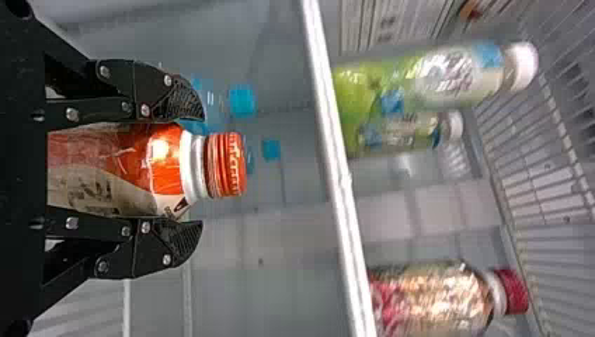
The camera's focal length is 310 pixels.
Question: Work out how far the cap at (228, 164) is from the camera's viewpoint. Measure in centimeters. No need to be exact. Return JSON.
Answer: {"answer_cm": 16}

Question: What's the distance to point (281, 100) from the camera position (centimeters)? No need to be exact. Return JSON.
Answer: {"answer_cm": 57}

